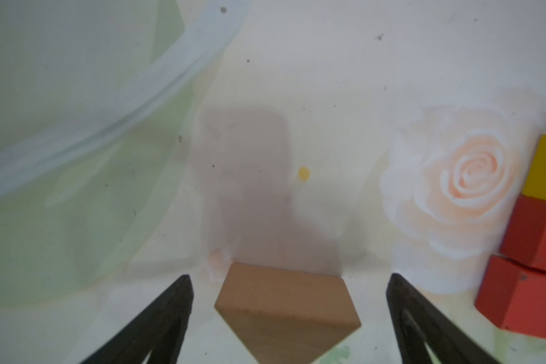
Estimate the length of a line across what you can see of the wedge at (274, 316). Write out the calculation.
Physical span: about 5.7 cm
Edge pixels: (215, 308), (358, 328)
Apparent span = sqrt((358 - 215)^2 + (328 - 308)^2) = 144 px
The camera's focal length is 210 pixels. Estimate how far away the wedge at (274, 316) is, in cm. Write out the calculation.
Distance from the camera = focal length * physical span / apparent span = 210 * 5.7 / 144 = 8.3 cm
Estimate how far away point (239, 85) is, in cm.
10.1
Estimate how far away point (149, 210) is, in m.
0.10
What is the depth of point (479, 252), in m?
0.11
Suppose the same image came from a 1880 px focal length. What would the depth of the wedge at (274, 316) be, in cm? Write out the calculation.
Distance from the camera = focal length * physical span / apparent span = 1880 * 5.7 / 144 = 74.4 cm
